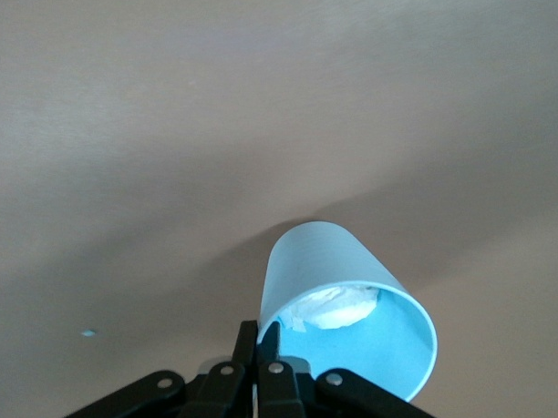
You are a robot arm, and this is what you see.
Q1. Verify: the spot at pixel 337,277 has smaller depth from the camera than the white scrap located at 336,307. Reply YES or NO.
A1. YES.

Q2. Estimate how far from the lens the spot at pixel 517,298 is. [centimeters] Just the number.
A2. 25.1

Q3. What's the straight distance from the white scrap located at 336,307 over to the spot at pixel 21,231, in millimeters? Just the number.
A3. 205

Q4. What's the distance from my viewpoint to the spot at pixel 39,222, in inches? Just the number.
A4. 8.9

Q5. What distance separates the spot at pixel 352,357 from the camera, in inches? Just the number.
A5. 7.2

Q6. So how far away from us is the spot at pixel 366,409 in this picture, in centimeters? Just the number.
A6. 9.4

